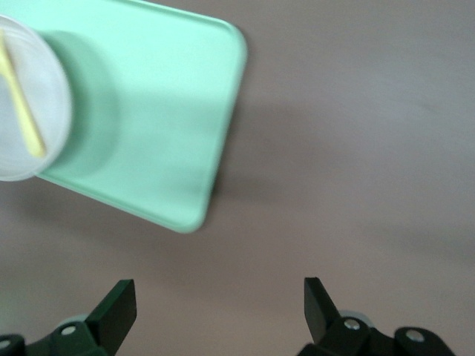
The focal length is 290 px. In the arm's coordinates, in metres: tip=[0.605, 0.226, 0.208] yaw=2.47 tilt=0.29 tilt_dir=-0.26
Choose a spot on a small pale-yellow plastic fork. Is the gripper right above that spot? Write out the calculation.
Small pale-yellow plastic fork: at (32, 136)
Where the gripper would land: (272, 192)
Gap right in the image ≈ -0.307 m
Gap up in the image ≈ 0.066 m
Image right, in the arm's axes = (cos(yaw), sin(yaw)) = (cos(2.47), sin(2.47)) = (-0.783, 0.622)
Image up, in the arm's axes = (-sin(yaw), cos(yaw)) = (-0.622, -0.783)
Move = gap right × image right + gap up × image up = -0.307 × (-0.783, 0.622) + 0.066 × (-0.622, -0.783) = (0.199, -0.243) m
Target = tip + move = (0.605, 0.226) + (0.199, -0.243) = (0.804, -0.017) m
Length of the move = √(0.199² + (-0.243)²) = 0.314 m
Lined up (within 0.02 m)? 0.314 ≥ 0.02, so no
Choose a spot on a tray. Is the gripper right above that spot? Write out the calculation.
Tray: at (154, 70)
Where the gripper would land: (272, 192)
Gap right in the image ≈ -0.148 m
Gap up in the image ≈ 0.146 m
Image right, in the arm's axes = (cos(yaw), sin(yaw)) = (cos(2.47), sin(2.47)) = (-0.783, 0.622)
Image up, in the arm's axes = (-sin(yaw), cos(yaw)) = (-0.622, -0.783)
Move = gap right × image right + gap up × image up = -0.148 × (-0.783, 0.622) + 0.146 × (-0.622, -0.783) = (0.025, -0.206) m
Target = tip + move = (0.605, 0.226) + (0.025, -0.206) = (0.630, 0.020) m
Length of the move = √(0.025² + (-0.206)²) = 0.208 m
Lined up (within 0.02 m)? 0.208 ≥ 0.02, so no
